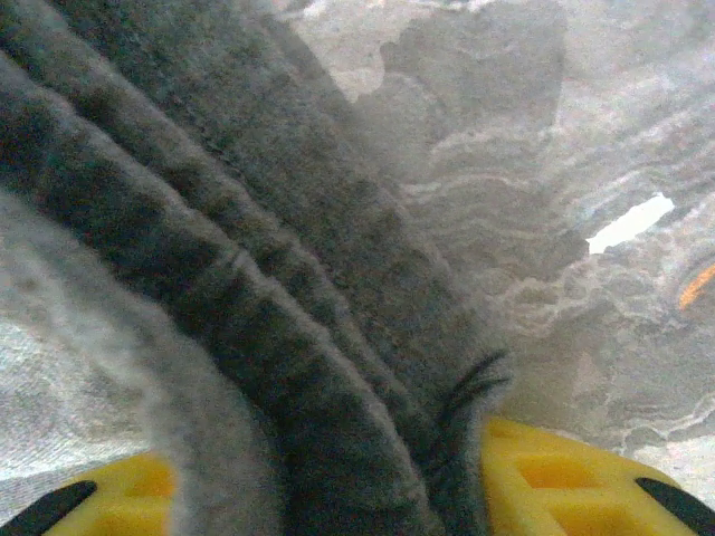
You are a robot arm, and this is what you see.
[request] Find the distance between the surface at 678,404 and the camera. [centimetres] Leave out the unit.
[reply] 7.8
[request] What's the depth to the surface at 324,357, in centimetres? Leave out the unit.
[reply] 6.8
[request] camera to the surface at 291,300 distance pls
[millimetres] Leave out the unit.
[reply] 69
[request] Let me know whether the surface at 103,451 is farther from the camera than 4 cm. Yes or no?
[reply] Yes.
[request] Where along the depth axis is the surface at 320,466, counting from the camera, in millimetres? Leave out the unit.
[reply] 71
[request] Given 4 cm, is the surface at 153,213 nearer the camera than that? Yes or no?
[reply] No.
